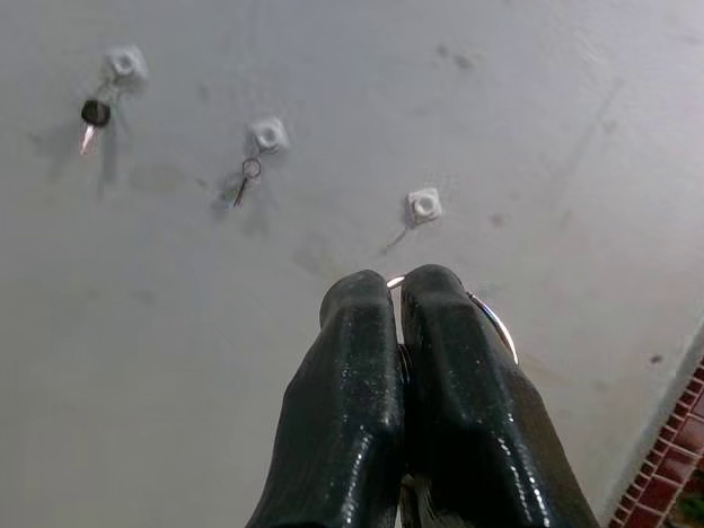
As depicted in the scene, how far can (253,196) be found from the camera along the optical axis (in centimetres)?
62.8

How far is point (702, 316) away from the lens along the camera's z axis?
69.0cm

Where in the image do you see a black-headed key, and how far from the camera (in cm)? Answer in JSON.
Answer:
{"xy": [94, 114], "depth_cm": 60.1}

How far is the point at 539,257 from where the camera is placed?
26.08 inches

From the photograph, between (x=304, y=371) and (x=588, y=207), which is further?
(x=588, y=207)

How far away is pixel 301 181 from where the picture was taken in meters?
0.63

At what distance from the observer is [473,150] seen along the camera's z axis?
2.110 ft

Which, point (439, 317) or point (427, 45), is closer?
point (439, 317)

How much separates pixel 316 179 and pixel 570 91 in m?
0.38

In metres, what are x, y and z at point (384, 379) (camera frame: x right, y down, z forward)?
(0.004, 0.016, 0.062)

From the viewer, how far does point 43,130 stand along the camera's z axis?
0.60 m

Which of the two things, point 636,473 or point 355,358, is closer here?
point 355,358

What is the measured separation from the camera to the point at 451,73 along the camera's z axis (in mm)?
633

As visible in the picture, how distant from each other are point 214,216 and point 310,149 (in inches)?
6.37

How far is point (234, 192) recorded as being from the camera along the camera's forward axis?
62.6 centimetres

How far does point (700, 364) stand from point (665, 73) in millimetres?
435

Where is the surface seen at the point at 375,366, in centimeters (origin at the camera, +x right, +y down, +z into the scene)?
(0.3, 1.4, 6.4)

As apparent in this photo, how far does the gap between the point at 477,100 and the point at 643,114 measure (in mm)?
246
